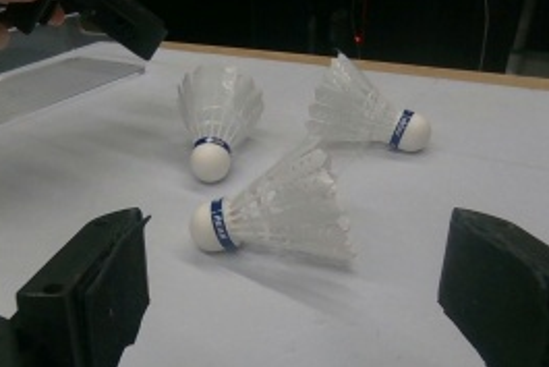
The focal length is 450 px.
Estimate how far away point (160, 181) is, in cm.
30.4
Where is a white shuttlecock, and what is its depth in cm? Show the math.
Location: (220, 96)
Edge pixels: (185, 123), (255, 123)
Span in the image = 255 − 185 = 70 px
Actual span ≈ 4.9 cm
Depth = focal length × actual span ÷ span in the image = 450 × 4.9 ÷ 70 = 31.5 cm
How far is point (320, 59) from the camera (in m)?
0.530
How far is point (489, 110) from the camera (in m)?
0.356
